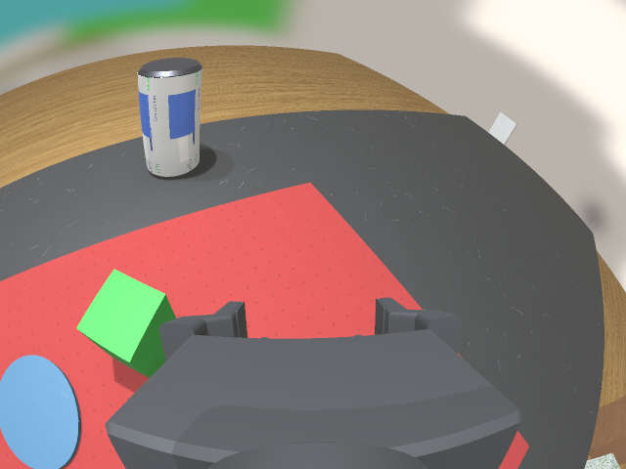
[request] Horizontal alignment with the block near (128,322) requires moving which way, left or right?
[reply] left
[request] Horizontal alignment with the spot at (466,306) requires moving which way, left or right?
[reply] right
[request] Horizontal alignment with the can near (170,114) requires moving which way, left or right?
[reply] left
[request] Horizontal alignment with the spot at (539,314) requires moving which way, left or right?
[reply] right
